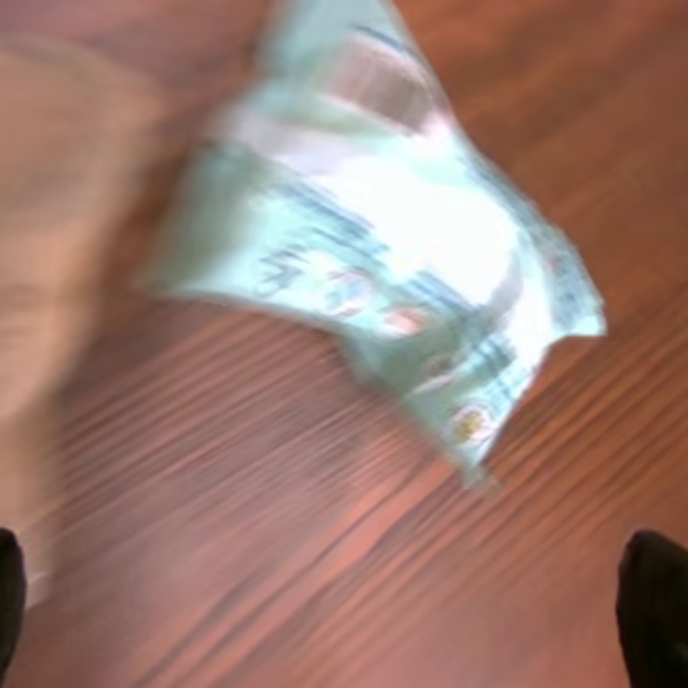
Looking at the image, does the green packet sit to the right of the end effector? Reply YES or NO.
YES
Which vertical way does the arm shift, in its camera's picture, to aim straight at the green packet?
up
